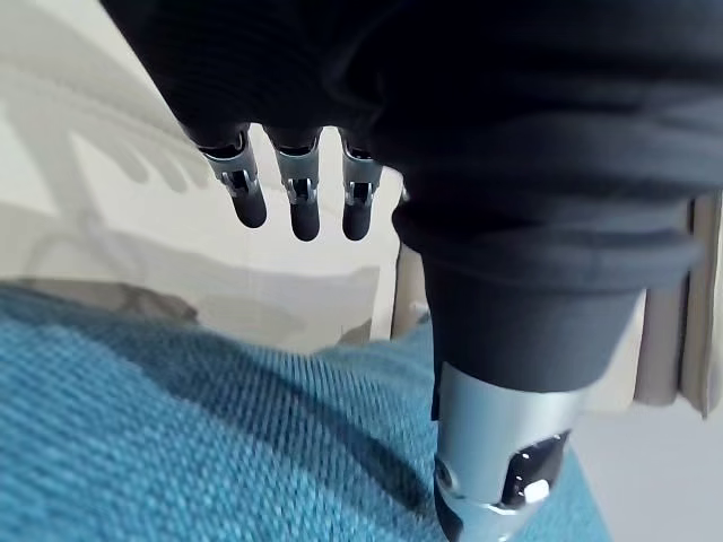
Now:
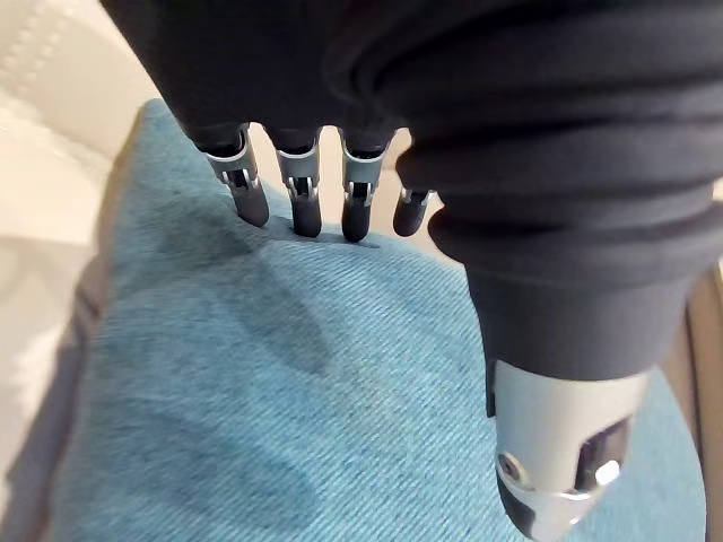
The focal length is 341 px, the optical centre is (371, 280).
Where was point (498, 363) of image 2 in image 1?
on the gripper
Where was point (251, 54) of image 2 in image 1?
on the gripper
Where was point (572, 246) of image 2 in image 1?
on the gripper
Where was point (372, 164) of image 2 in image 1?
on the gripper
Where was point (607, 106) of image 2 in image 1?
on the gripper
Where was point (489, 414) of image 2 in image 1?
on the gripper
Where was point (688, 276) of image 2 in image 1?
on the gripper
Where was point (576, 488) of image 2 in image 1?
on the gripper
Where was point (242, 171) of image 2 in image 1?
on the gripper
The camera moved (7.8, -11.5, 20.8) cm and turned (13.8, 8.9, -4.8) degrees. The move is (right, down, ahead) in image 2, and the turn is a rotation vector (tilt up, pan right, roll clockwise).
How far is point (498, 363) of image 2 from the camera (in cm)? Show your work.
In image 1: it moves with the camera, so can't triangulate
Estimated depth ≈ 6.7 cm
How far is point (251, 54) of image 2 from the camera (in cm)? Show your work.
In image 1: it moves with the camera, so can't triangulate
Estimated depth ≈ 6.4 cm
